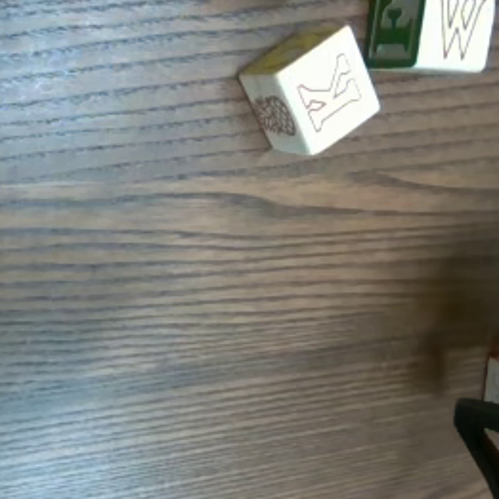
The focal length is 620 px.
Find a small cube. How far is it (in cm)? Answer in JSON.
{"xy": [308, 83], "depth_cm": 19.4}
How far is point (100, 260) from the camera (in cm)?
21.9
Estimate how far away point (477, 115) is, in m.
0.26
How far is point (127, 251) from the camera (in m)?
0.22
